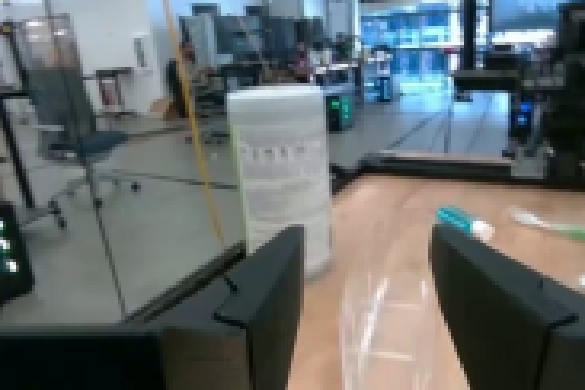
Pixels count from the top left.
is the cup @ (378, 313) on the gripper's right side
Yes.
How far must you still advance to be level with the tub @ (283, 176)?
29.9 cm.
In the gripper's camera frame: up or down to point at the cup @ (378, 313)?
Down.
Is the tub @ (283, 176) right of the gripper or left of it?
Left.
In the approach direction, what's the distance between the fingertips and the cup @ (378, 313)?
22.8 cm.
